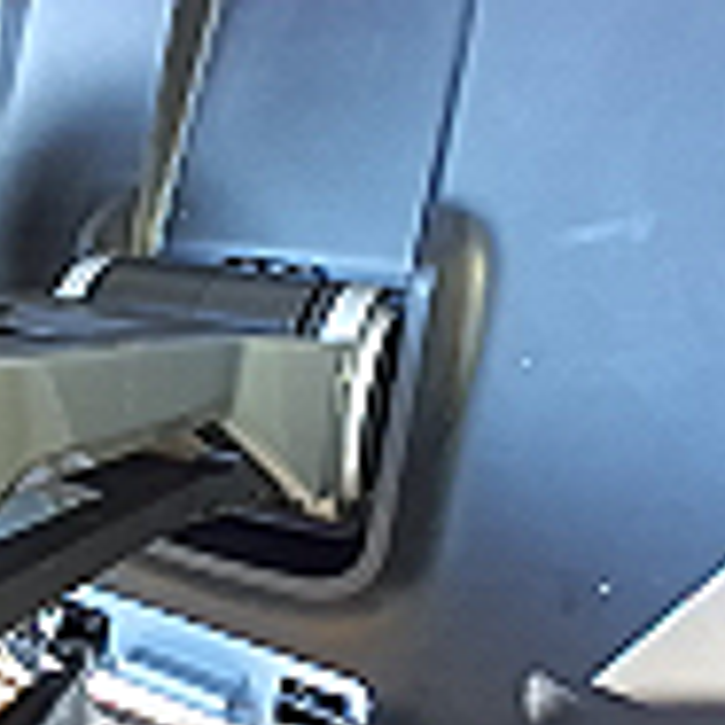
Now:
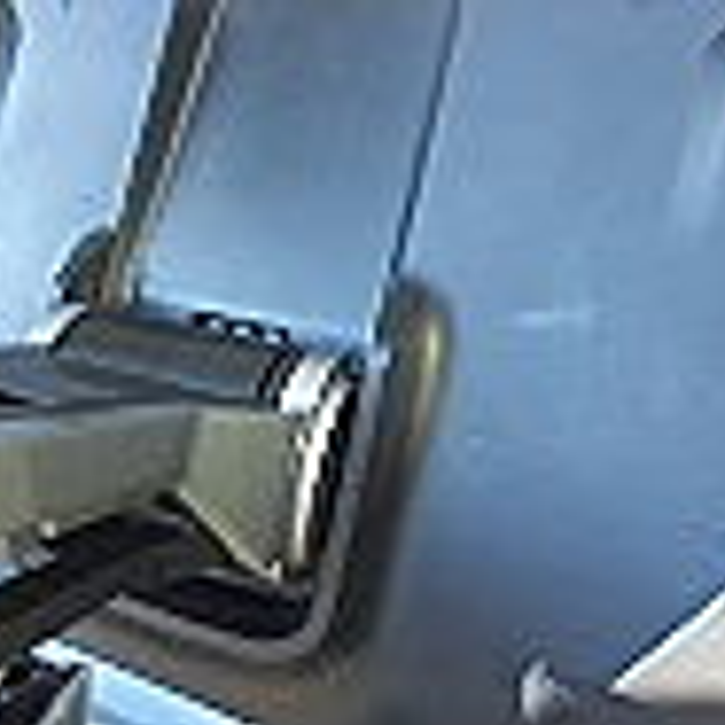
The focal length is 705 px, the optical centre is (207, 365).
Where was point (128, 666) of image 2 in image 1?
[175, 611]
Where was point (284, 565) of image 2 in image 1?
[337, 498]
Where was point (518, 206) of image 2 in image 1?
[561, 118]
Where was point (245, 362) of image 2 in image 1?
[283, 297]
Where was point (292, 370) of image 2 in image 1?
[331, 302]
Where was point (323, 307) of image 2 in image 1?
[360, 242]
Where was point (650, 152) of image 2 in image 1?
[703, 48]
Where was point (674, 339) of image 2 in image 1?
out of view
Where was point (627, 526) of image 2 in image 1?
[692, 442]
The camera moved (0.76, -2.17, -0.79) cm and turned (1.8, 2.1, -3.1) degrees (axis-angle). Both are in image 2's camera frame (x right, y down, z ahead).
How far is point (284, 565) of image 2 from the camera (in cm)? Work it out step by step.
Same point in image 1: (337, 498)
Lens distortion: small
With the camera's turn undone = (337, 498) rotated by (-1.8, -2.1, 3.1) degrees = (303, 526)
Disparity in y = 526 - 565 = -39 px
Pixels from centre = 526 - 365 = 161 px
Depth = (focal length * move down - pixels from centre * move ahead) / disparity = (705 * (-2.17) - 161 * (-0.79)) / (-39) = (-1529.85 - (-127.19)) / (-39) = -1402.66 / (-39) = 36.0 cm
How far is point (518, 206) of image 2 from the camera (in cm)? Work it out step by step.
Same point in image 1: (561, 118)
Lens distortion: small
With the camera's turn undone = (561, 118) rotated by (-1.8, -2.1, 3.1) degrees = (538, 165)
Disparity in y = 165 - 206 = -41 px
Pixels from centre = 165 - 365 = -200 px
Depth = (focal length * move down - pixels from centre * move ahead) / disparity = (705 * (-2.17) - (-200) * (-0.79)) / (-41) = (-1529.85 - 158) / (-41) = -1687.85 / (-41) = 41.2 cm
